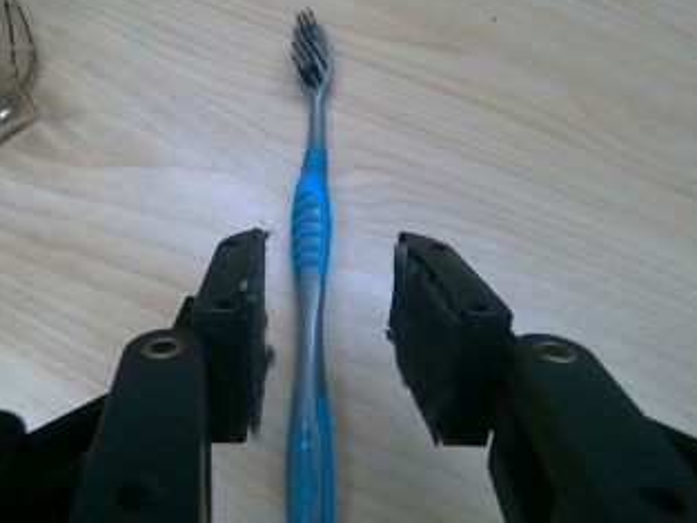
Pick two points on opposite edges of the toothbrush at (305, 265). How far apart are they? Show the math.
Real size ≈ 1.1 cm
Endpoints: (292, 265), (328, 265)
Size in pixels = 328 - 292 = 36 px
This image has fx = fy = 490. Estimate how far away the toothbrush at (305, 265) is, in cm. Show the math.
Distance = focal length · real size / size in pixels = 490 · 1.1 / 36 = 15.0 cm
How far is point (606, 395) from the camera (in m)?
0.06
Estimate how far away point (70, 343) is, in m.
0.15
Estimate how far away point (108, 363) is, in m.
0.14
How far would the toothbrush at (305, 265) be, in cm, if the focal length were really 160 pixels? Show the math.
Distance = focal length · real size / size in pixels = 160 · 1.1 / 36 = 4.9 cm
